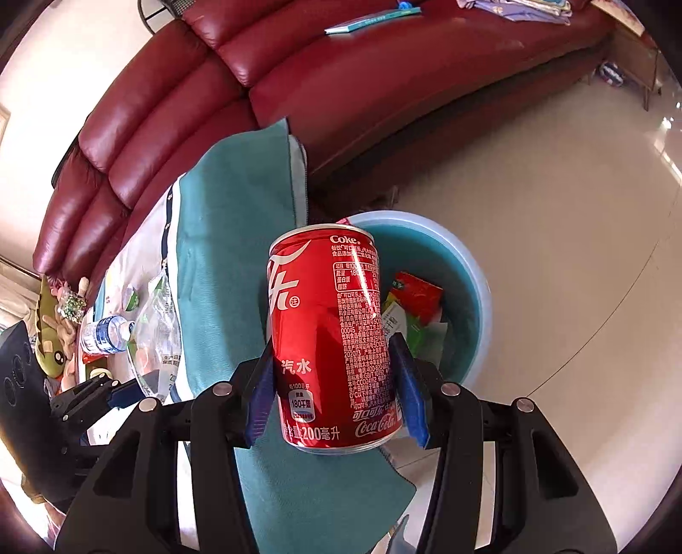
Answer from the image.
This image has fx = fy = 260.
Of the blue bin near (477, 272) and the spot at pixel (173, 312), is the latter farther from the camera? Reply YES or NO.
YES.
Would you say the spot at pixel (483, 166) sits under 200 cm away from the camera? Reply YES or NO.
YES.
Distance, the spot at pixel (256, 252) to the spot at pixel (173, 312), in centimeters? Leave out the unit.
14.4
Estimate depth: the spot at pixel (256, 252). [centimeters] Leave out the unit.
35.0
